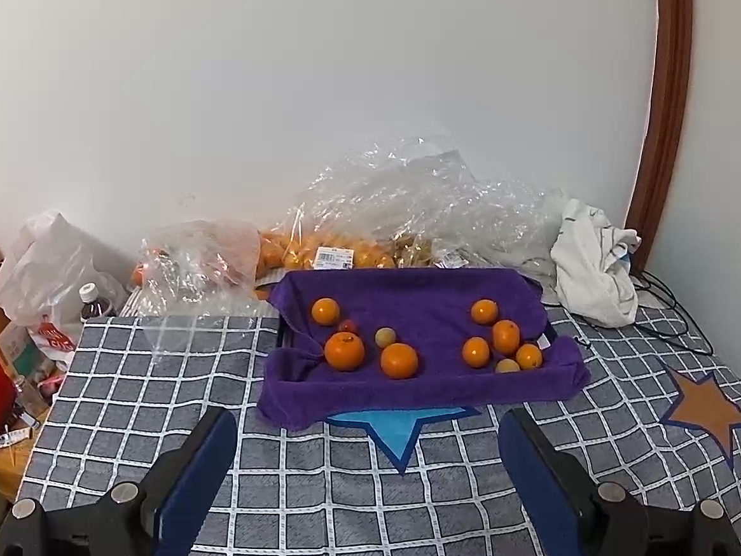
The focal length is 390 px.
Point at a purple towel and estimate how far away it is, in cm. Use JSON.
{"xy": [419, 395], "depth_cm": 37.6}
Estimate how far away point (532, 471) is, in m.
0.08
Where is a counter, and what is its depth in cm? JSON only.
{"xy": [349, 509], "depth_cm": 29.1}
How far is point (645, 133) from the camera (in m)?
0.59
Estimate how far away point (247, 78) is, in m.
0.50
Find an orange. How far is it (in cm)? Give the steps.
Position in the image: (398, 360)
Edges: (380, 361), (418, 361)
Size in the image = 418 − 380 = 38 px
Real size ≈ 4.1 cm
Distance = focal length × real size / size in the image = 390 × 4.1 / 38 = 42.1 cm
